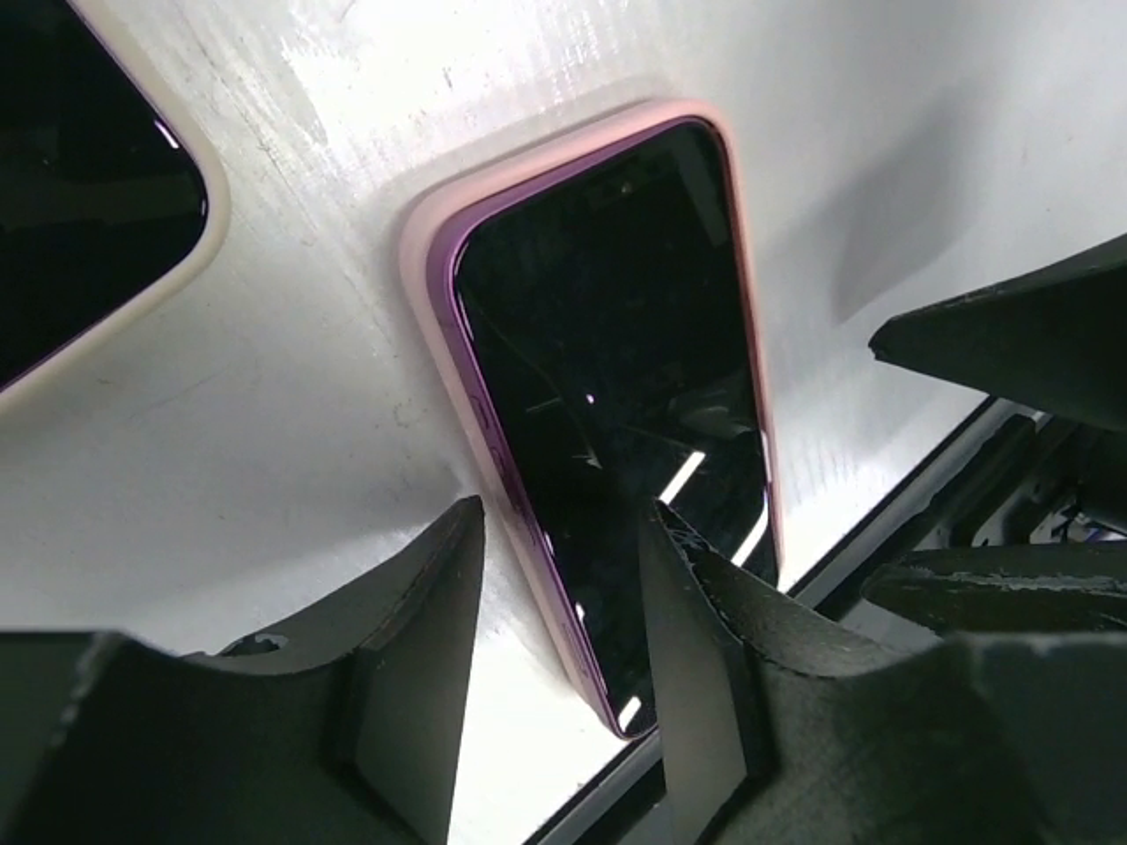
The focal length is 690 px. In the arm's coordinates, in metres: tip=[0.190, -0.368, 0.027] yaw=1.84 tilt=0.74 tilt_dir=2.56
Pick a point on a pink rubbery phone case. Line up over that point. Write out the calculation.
Pink rubbery phone case: at (428, 250)
Where the gripper would land: (557, 511)
Offset right in the picture ≈ -0.021 m
Offset up in the picture ≈ 0.057 m
Picture right, in the arm's axes = (cos(yaw), sin(yaw)) = (cos(1.84), sin(1.84)) = (-0.266, 0.964)
Picture up, in the arm's axes = (-sin(yaw), cos(yaw)) = (-0.964, -0.266)
Move = offset right · picture right + offset up · picture up = -0.021 · (-0.266, 0.964) + 0.057 · (-0.964, -0.266) = (-0.049, -0.035) m
Target = tip + move = (0.190, -0.368) + (-0.049, -0.035) = (0.141, -0.403) m
Distance to move = √((-0.049)² + (-0.035)²) = 0.060 m
Lined up before the move (within 0.02 m)? 0.060 ≥ 0.02, so no
